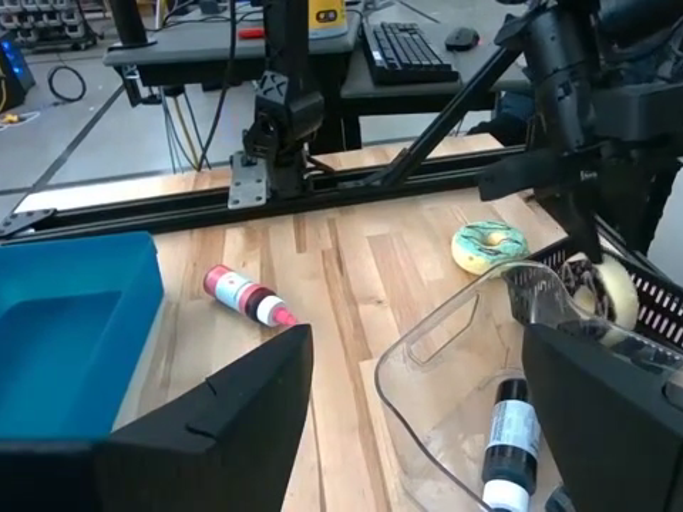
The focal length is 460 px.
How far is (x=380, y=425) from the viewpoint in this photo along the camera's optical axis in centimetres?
35.9

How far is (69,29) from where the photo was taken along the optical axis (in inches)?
197.87

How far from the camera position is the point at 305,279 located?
0.519 meters

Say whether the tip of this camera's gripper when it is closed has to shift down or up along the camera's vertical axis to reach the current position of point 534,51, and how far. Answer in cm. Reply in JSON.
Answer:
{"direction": "up", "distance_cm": 18.4}

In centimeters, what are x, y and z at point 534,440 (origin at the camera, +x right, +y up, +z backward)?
(12.9, -12.3, -29.5)

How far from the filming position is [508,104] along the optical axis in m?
0.839

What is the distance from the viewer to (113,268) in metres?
0.516

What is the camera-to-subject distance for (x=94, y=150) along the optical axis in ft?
10.651

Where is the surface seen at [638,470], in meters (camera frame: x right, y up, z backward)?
(0.044, -0.032, -0.064)

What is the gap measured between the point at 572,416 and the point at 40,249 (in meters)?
0.555

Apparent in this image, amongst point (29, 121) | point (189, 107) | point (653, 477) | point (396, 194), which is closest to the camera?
point (653, 477)

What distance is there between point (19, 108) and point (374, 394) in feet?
15.447

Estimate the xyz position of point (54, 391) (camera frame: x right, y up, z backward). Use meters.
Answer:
(-0.252, -0.120, -0.425)

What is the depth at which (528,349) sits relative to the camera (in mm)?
100

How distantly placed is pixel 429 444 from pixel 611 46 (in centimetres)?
33.2

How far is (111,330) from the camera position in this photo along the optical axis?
1.271 ft

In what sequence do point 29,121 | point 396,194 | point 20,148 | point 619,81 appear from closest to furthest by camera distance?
1. point 619,81
2. point 396,194
3. point 20,148
4. point 29,121

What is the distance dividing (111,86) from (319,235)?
461.1 centimetres

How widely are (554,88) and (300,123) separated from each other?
0.302 meters

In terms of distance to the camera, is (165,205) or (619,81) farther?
(165,205)

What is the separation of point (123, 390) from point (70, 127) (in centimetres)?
389.7

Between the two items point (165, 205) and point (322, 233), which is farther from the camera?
point (165, 205)

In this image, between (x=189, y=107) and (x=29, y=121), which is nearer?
(x=189, y=107)

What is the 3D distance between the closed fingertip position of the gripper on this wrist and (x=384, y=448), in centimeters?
26.6

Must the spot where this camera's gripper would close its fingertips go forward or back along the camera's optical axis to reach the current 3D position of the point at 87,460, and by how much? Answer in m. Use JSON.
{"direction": "back", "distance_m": 0.072}

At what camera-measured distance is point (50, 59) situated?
499.9 cm

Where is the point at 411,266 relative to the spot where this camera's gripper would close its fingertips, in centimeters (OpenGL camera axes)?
(6.1, 0.8, -41.1)
